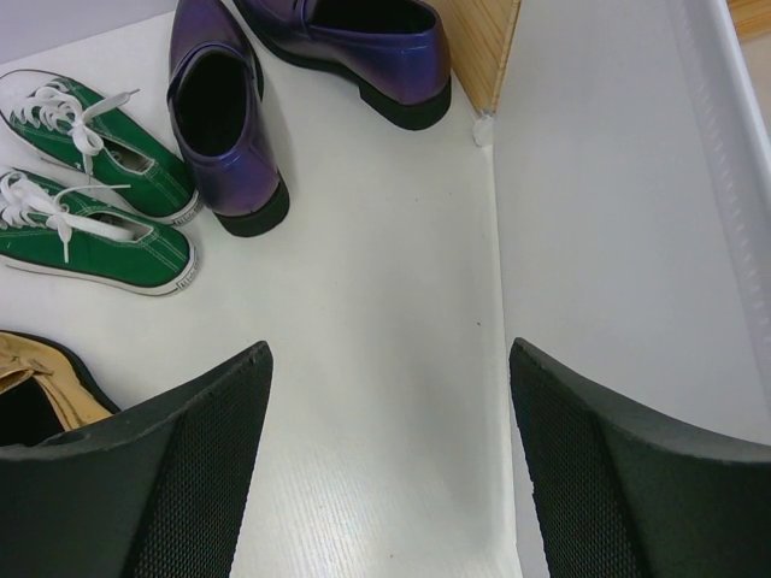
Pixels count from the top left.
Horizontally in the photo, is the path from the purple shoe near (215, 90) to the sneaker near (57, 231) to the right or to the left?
Left

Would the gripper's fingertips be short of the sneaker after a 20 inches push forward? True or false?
False

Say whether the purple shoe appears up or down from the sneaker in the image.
Up

